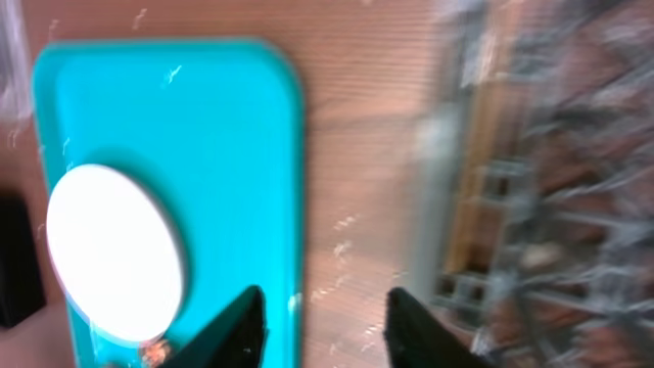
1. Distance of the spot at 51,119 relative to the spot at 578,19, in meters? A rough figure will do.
0.46 meters
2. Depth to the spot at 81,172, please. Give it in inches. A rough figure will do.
13 inches
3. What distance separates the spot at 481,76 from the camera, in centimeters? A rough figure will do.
20 centimeters
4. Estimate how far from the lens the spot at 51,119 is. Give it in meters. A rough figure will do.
0.35 meters
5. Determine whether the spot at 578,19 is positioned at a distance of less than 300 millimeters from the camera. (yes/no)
yes
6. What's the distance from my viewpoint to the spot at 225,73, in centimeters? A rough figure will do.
27 centimeters
